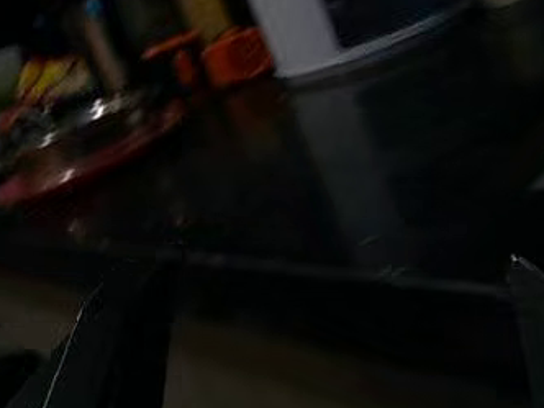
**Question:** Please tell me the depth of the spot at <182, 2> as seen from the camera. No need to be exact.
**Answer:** Roughly 1.10 metres.

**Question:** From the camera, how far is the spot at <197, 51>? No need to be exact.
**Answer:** Roughly 0.98 metres.

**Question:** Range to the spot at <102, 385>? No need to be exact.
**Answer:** Roughly 0.08 metres.

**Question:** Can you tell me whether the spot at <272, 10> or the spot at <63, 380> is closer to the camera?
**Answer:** The spot at <63, 380>.

